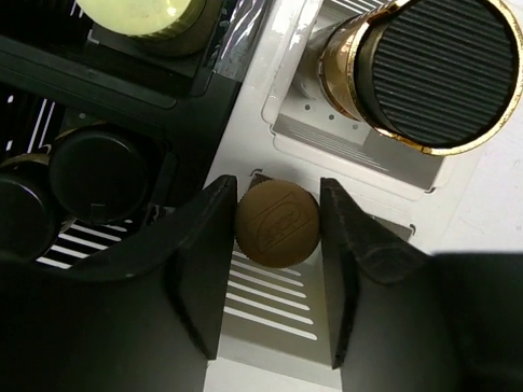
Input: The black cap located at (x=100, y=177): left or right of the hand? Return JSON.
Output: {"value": "left"}
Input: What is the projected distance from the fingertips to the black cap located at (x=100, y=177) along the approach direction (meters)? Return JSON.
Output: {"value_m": 0.010}
